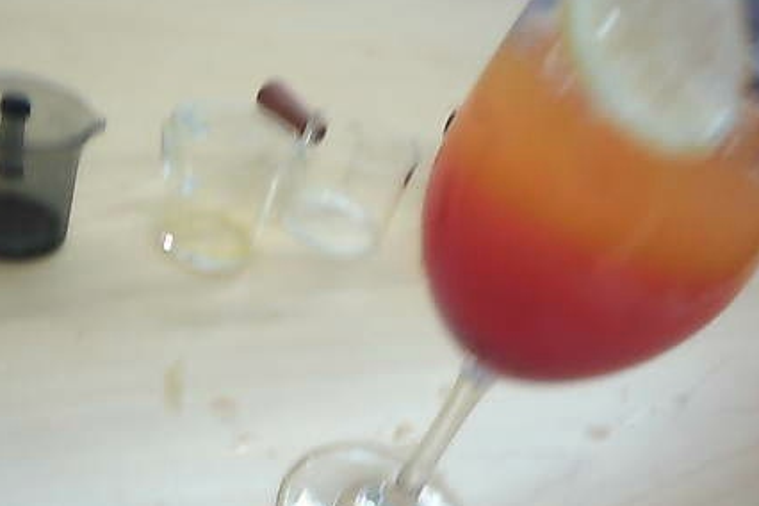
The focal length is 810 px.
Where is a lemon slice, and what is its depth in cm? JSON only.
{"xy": [654, 16], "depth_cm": 15.0}
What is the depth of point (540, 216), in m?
0.171
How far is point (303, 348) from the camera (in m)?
0.355
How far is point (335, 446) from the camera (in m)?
0.315
